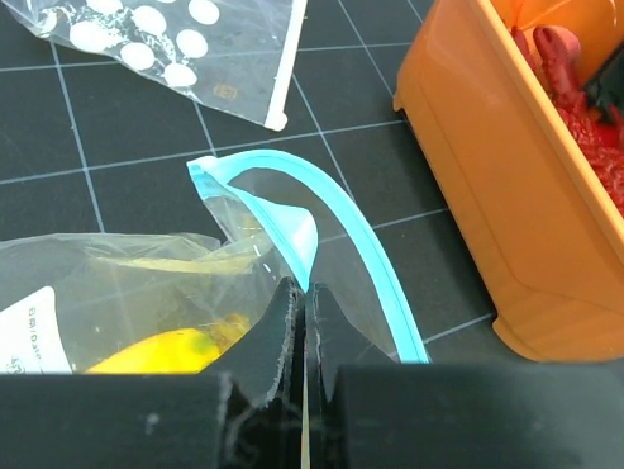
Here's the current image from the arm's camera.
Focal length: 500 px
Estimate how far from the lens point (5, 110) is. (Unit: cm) 38.9
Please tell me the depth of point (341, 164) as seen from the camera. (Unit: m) 0.468
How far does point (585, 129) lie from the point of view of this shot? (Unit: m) 0.456
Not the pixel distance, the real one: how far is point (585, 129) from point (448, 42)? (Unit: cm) 16.2
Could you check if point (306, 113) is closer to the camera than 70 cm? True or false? True
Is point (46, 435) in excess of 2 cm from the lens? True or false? True
